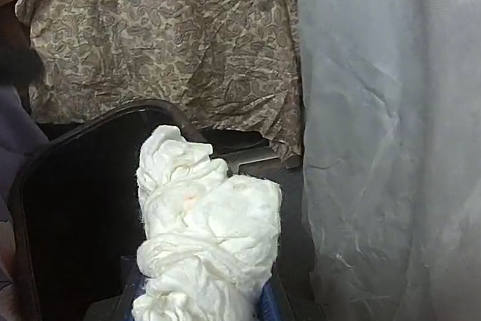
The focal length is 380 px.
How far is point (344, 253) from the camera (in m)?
0.465
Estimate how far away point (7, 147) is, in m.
0.392
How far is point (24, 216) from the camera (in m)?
0.354
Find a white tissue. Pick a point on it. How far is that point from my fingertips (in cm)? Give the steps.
Where the fingertips would meet: pixel (206, 279), depth ≈ 12.9 cm
White tissue: pixel (207, 256), depth ≈ 10.0 cm
Forward = object depth − fingertip depth = 10.0 − 12.9 = -2.9 cm
Right of the fingertips ≈ 0.0 cm
Down from the fingertips ≈ -1.5 cm
Distance = √(forward² + right² + down²) = √((-2.9)² + 0.0² + (-1.5)²) = 3.3 cm
